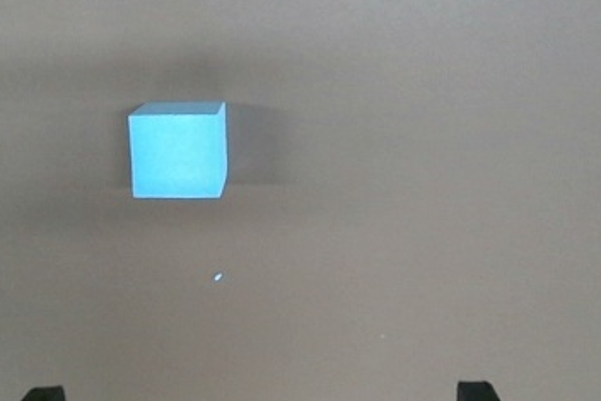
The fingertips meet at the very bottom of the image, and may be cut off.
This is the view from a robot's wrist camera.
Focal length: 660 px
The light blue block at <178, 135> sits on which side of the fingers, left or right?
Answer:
The answer is left.
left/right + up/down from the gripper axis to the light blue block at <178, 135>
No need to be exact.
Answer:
Go 7 cm left and 4 cm up.
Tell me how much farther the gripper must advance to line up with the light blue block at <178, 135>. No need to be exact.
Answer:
Around 29 cm to go.
